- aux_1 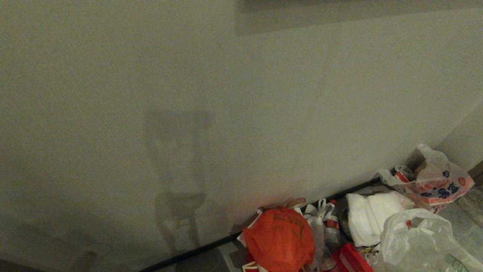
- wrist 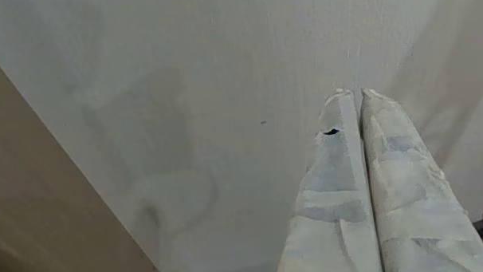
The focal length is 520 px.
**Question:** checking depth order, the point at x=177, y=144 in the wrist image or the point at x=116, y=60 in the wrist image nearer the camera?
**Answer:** The point at x=116, y=60 in the wrist image is in front.

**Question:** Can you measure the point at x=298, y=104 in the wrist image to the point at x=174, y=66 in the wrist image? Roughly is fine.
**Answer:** Approximately 11 centimetres.

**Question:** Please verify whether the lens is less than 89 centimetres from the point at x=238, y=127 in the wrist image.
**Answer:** Yes.

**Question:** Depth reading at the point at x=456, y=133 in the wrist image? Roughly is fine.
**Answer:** The point at x=456, y=133 in the wrist image sits about 50 centimetres away.

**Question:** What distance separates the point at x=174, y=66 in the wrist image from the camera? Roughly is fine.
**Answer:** The point at x=174, y=66 in the wrist image sits about 33 centimetres away.

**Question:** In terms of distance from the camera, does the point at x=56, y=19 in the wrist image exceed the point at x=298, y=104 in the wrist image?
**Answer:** No.

